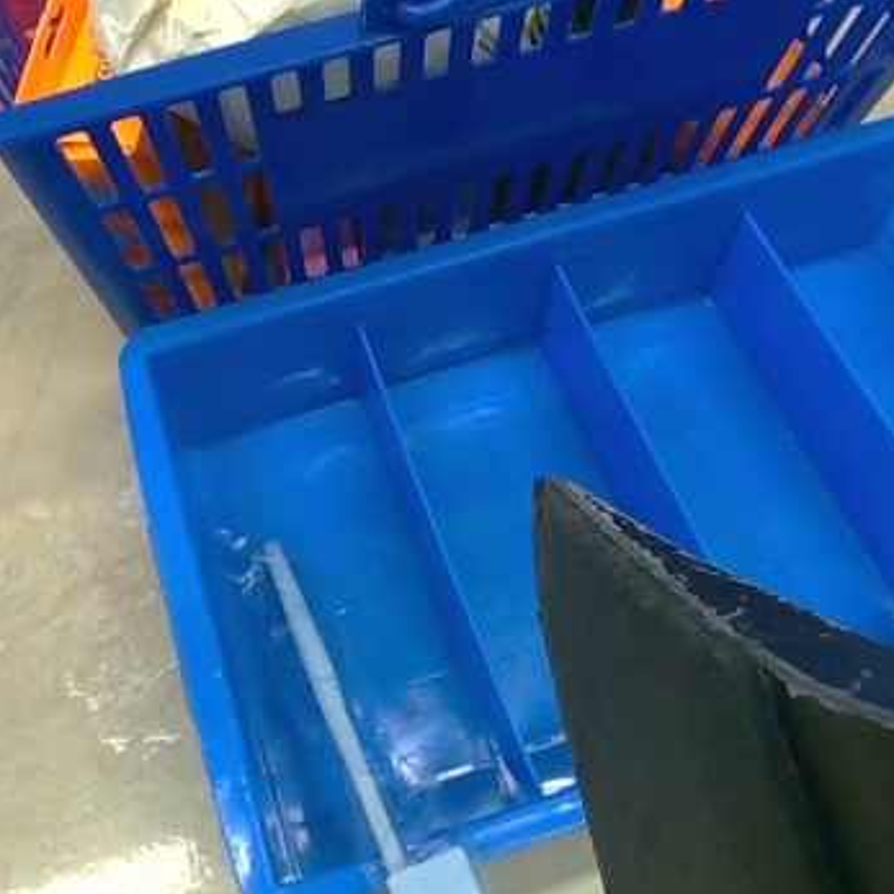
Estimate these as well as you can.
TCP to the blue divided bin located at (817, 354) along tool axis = 17cm
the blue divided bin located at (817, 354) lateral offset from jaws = Right by 21cm
